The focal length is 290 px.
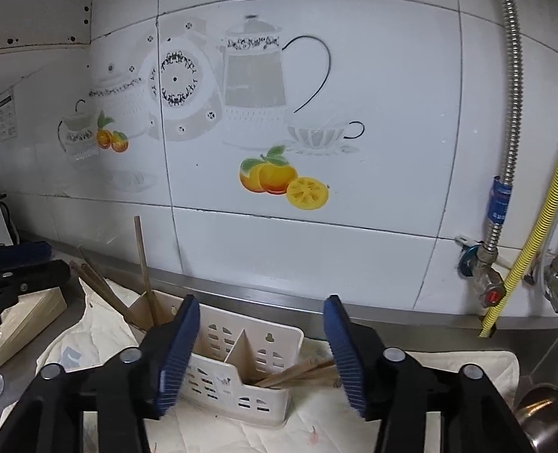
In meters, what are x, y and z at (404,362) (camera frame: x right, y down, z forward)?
(0.041, 0.043, 0.078)

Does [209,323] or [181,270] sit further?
[181,270]

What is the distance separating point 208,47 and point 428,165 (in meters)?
0.261

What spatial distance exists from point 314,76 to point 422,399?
269 millimetres

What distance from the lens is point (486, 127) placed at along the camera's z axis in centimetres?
22.2

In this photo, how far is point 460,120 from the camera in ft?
0.749

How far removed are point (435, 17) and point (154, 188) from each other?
38.9cm

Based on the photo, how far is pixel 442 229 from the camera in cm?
28.2

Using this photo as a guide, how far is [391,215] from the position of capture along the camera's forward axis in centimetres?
29.1

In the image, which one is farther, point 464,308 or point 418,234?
point 464,308

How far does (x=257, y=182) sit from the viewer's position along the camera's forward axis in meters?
0.313

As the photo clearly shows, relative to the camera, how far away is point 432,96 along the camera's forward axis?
22.7 cm

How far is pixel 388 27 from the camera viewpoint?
0.682 ft

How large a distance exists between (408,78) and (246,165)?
0.638 ft

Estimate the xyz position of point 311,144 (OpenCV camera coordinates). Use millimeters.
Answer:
(34, -83, 280)

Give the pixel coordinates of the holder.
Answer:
(242,368)

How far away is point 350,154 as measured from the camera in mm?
275

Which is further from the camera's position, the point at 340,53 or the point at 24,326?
the point at 24,326
